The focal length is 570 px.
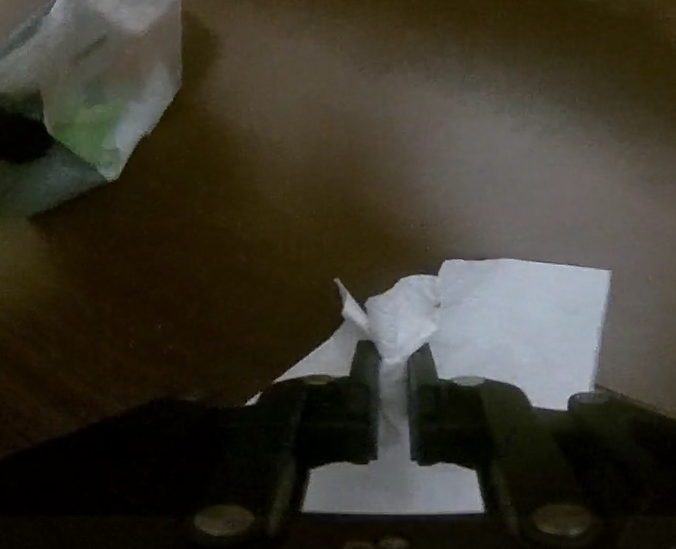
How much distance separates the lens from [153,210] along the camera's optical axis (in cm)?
19.5

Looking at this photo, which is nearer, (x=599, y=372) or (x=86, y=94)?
(x=86, y=94)

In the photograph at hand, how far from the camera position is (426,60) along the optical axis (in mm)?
183

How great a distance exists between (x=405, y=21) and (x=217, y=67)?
68mm

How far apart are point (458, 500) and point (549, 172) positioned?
4.48 inches

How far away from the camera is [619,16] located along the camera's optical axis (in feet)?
0.572

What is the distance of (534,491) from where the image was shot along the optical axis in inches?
2.46

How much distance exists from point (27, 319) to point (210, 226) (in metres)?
0.088

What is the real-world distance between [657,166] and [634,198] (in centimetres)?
1.5

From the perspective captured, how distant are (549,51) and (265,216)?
0.374 feet

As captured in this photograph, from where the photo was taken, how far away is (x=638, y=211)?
0.179m

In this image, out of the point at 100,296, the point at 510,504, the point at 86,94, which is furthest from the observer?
the point at 100,296

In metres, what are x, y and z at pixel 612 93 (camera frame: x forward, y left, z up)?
(0.177, -0.096, 0.063)

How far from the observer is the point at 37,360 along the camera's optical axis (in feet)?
0.670

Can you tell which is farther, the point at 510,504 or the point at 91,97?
the point at 91,97

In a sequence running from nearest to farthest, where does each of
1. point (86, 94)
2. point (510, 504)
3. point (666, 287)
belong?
1. point (510, 504)
2. point (86, 94)
3. point (666, 287)

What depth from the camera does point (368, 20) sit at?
18.4cm

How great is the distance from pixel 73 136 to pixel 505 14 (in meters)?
0.150

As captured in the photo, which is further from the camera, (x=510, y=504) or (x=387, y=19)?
(x=387, y=19)

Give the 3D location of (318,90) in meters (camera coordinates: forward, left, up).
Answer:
(0.187, 0.007, 0.062)

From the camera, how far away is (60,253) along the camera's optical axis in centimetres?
20.0

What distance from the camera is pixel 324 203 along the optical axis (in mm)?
189

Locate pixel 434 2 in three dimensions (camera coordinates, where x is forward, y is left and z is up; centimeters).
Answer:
(18.1, -3.2, 9.4)
